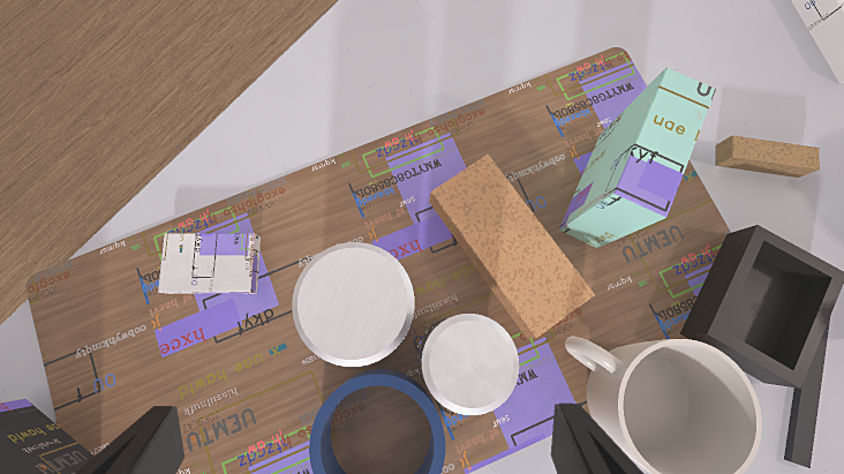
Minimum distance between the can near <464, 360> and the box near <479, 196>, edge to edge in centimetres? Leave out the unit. 3
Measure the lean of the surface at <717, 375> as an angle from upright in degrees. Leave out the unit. 4
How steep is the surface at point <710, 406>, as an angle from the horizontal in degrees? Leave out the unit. 85
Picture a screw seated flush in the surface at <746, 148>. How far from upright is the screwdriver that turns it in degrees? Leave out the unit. 0
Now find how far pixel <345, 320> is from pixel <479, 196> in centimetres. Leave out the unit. 15
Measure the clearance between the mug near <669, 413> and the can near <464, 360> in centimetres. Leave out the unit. 5
